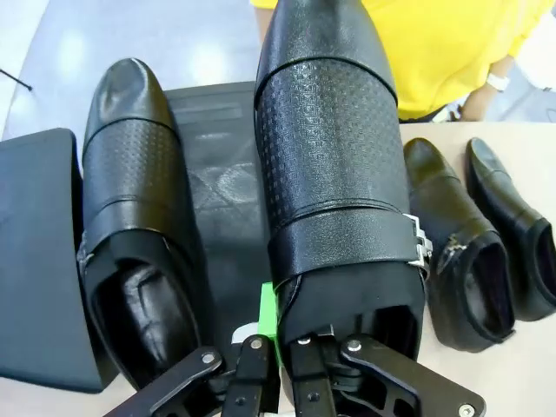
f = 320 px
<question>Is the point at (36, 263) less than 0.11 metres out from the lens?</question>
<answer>Nope</answer>
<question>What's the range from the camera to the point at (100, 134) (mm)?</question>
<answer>It's roughly 197 millimetres from the lens.</answer>
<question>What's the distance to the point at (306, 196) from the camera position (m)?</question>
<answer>About 0.115 metres from the camera.</answer>
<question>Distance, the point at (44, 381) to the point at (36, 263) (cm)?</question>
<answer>My estimate is 12.5 centimetres.</answer>
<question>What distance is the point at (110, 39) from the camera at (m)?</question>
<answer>1.455 metres, roughly.</answer>
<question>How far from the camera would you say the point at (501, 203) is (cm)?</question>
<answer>That's 34.7 centimetres.</answer>
